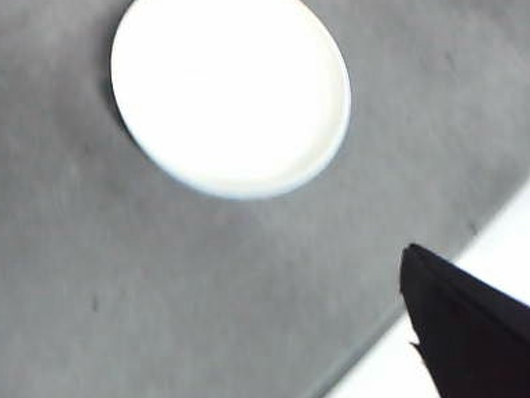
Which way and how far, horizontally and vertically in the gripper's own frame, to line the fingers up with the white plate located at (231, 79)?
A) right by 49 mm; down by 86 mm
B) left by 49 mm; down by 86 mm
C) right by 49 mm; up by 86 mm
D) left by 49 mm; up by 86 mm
A
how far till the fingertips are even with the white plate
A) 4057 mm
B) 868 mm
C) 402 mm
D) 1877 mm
C
